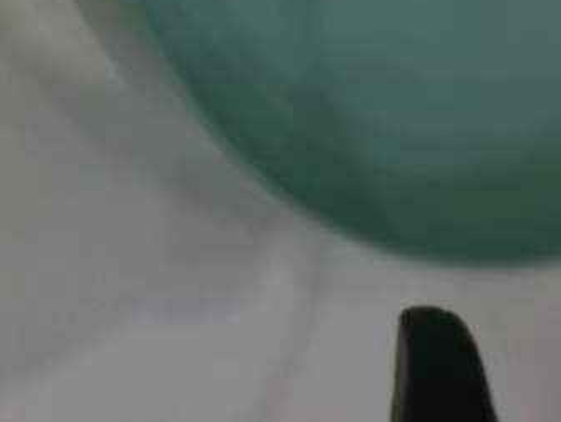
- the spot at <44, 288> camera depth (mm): 199
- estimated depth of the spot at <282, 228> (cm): 21.8
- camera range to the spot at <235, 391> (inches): 8.8
